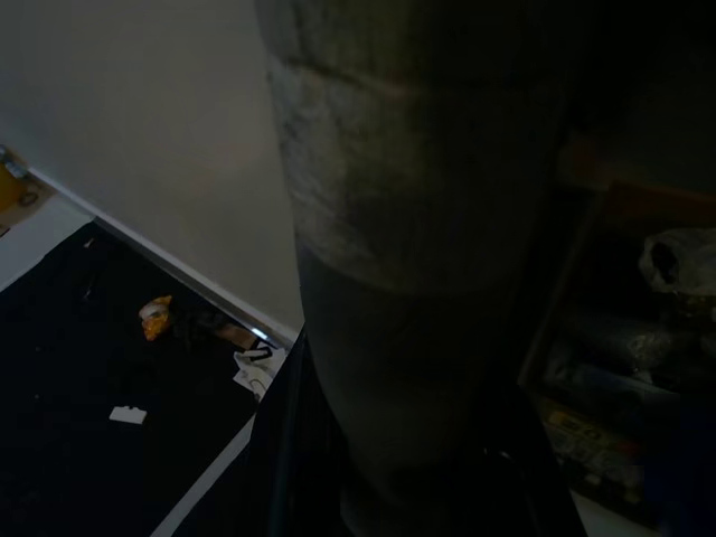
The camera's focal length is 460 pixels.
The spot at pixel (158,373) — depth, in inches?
36.0 inches.
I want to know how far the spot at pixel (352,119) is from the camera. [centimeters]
6.5 centimeters.
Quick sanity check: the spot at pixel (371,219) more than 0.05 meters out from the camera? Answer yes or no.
Yes.
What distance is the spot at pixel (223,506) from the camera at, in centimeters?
74.6 centimeters.
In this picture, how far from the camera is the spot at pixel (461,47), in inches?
2.5 inches.
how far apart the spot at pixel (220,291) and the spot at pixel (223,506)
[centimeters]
38.9 centimeters.
